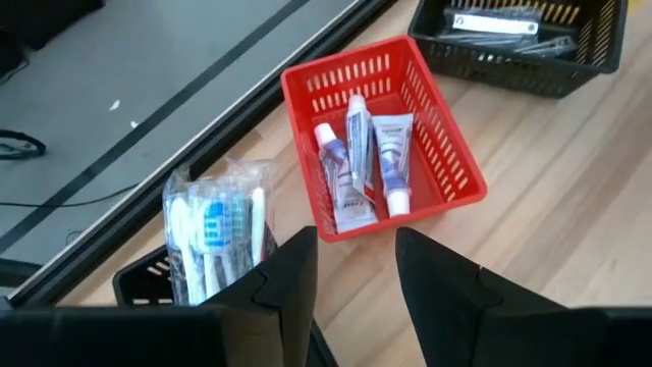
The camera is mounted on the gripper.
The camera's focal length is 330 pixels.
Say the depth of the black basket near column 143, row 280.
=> around 23.4 cm
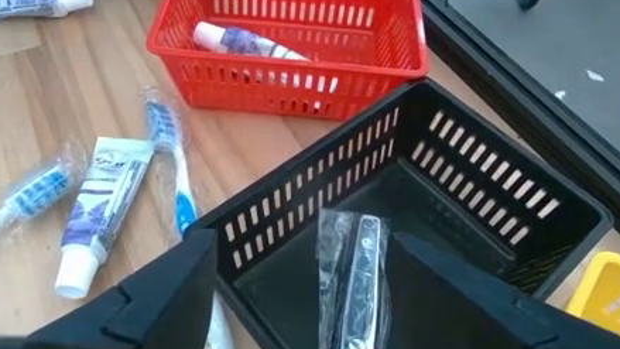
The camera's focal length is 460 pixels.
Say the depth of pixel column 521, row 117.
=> around 29.5 cm
